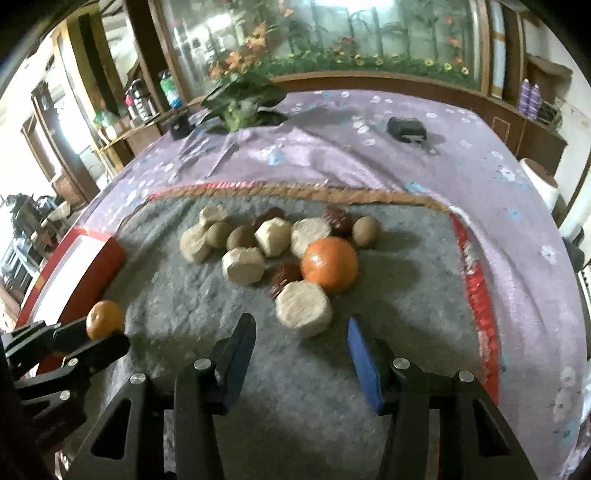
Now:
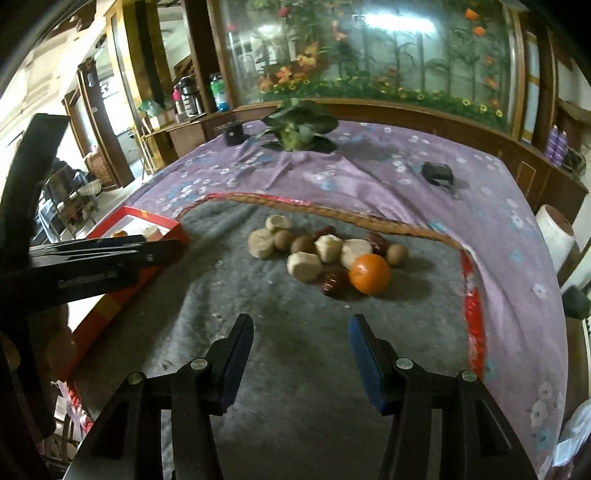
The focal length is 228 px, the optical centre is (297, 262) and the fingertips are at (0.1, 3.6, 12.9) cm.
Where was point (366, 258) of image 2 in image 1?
[321, 243]
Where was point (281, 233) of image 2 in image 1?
[215, 227]
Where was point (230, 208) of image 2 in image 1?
[168, 207]
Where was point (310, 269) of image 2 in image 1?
[248, 269]
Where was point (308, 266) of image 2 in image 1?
[244, 265]
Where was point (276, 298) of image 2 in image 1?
[215, 313]
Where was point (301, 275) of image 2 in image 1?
[240, 278]
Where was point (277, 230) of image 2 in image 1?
[211, 224]
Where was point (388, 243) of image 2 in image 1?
[353, 217]
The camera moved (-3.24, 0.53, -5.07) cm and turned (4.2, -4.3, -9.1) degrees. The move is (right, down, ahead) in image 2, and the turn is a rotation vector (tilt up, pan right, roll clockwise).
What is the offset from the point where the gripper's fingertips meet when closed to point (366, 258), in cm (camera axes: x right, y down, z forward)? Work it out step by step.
Same point in image 1: (321, 243)
Lens distortion: too large to triangulate
Depth by eye ~ 18.2 cm
Right of the camera ~ 5.7 cm
Down from the camera ~ -0.3 cm
From the fingertips = (right, down, depth) - fingertips = (5.7, -0.3, 18.2) - (0.1, 3.6, 12.9) = (5.6, -3.9, 5.3) cm
If I closed now, would that point be between the fingertips? no
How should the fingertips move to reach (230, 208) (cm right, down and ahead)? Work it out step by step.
Same point in image 1: (168, 207)
Lens distortion: too large to triangulate
Depth by eye ~ 30.4 cm
Right of the camera ~ -9.4 cm
Down from the camera ~ -7.6 cm
From the fingertips = (right, down, depth) - fingertips = (-9.4, -7.6, 30.4) - (0.1, 3.6, 12.9) = (-9.5, -11.2, 17.5) cm
If I closed now, would that point be between the fingertips? no
